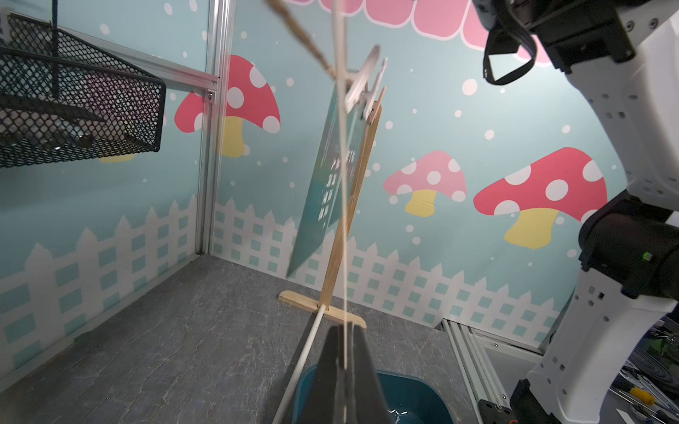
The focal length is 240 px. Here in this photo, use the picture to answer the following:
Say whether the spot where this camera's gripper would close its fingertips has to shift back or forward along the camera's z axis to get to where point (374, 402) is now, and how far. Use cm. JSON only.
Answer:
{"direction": "back", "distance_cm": 3.6}

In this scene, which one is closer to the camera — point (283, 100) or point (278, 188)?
point (283, 100)

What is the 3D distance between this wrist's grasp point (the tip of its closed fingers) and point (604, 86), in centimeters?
28.8

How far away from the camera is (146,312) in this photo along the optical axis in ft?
1.520

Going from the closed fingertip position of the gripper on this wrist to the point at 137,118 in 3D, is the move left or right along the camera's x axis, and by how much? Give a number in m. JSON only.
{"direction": "left", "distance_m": 0.234}

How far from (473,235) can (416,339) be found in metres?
0.279

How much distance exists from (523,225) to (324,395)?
2.227 feet

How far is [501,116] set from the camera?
0.521 metres

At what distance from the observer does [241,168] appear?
0.641m

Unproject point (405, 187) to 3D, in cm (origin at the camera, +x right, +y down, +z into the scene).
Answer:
(15.6, -4.2, 59.1)

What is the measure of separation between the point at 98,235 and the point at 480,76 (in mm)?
801

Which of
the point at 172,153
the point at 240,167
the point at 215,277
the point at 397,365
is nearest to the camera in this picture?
the point at 397,365

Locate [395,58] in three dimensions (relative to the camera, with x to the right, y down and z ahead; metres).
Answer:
(0.115, -0.303, 0.520)

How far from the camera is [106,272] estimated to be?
0.456 metres

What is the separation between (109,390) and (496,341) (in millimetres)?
816

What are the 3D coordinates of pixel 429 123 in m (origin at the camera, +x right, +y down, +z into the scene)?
(0.199, -0.176, 0.545)

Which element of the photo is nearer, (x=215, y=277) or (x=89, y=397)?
(x=89, y=397)

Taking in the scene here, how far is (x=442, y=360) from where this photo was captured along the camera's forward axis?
0.541 meters

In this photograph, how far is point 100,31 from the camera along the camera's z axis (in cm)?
35.1

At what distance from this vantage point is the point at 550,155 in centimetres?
52.8

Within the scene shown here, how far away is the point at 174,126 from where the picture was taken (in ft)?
1.729

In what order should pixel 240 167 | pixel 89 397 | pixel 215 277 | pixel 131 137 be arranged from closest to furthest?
pixel 131 137 → pixel 89 397 → pixel 215 277 → pixel 240 167

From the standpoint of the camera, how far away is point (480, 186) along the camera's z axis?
56.5 cm

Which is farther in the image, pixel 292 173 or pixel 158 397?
pixel 292 173

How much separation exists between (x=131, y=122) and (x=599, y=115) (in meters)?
0.484

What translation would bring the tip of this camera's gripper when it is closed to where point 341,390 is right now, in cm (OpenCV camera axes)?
(-0.1, 0.7, -1.7)

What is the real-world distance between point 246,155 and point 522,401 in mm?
712
